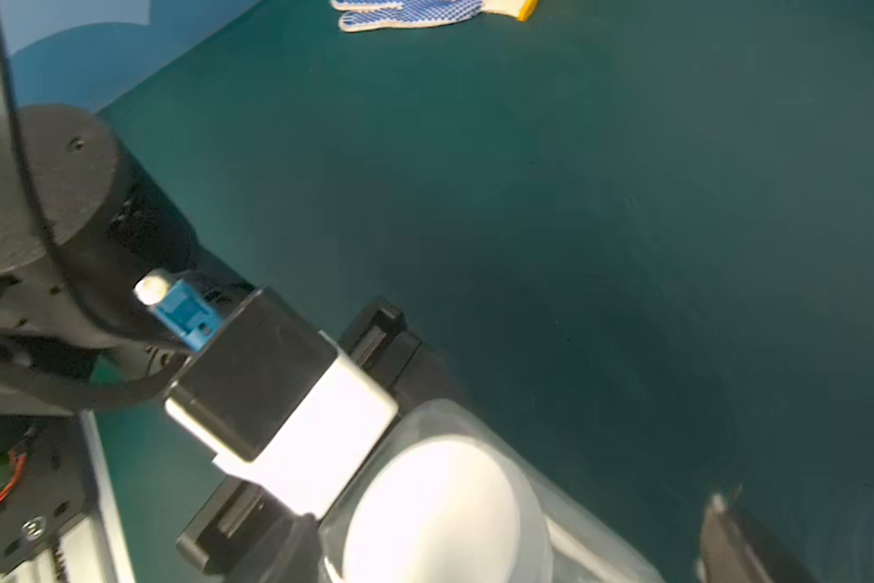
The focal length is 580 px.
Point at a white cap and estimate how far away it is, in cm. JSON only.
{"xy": [446, 557], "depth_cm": 10.3}
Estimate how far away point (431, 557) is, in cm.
10.4
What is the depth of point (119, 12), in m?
0.597
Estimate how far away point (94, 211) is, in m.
0.191
